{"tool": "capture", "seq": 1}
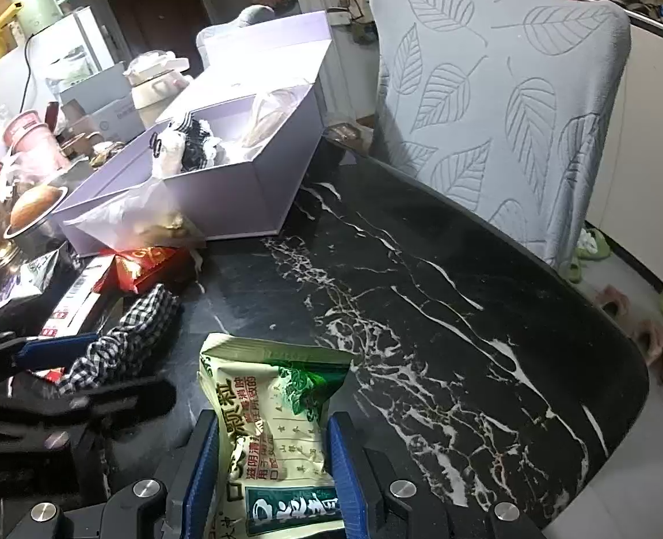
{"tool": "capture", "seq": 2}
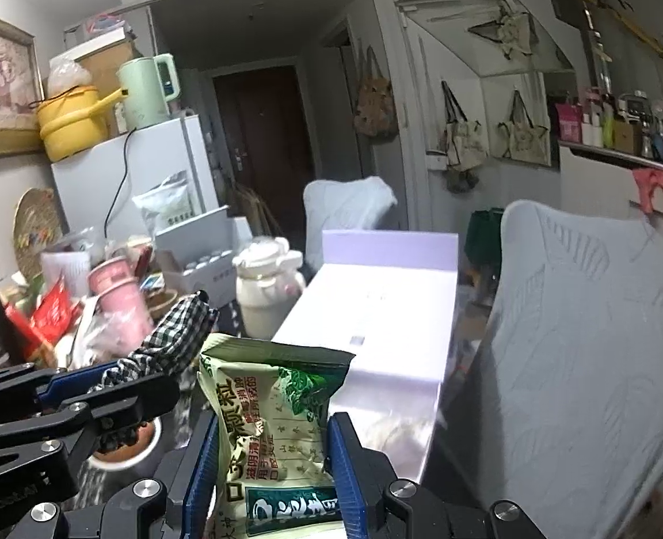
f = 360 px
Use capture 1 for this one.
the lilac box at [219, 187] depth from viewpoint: 8.9 inches
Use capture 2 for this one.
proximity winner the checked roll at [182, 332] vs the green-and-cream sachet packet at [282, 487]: The green-and-cream sachet packet
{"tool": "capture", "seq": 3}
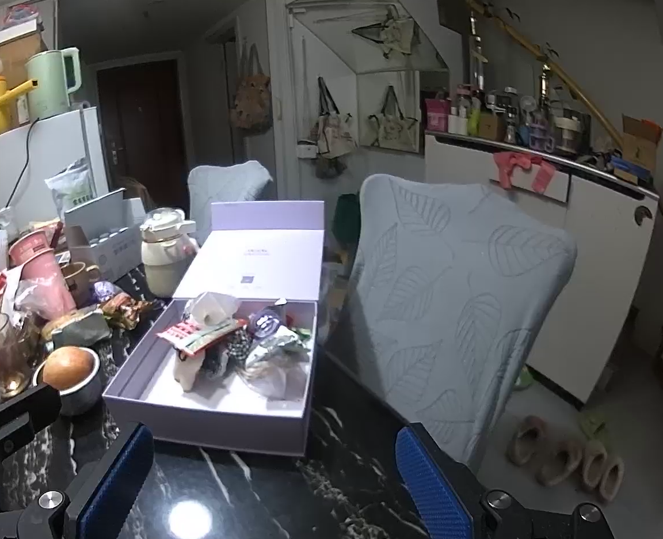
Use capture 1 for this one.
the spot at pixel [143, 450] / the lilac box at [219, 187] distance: 6.7 inches
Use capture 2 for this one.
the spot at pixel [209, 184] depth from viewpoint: 41.5 inches
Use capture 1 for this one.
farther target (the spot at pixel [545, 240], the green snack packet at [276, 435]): The spot at pixel [545, 240]
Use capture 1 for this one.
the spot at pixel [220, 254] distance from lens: 9.6 inches
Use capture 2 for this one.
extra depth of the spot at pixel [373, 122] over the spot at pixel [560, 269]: 68.1 inches
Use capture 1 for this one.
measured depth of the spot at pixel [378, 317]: 7.0 inches
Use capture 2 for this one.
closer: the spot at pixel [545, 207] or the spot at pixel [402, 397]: The spot at pixel [402, 397]
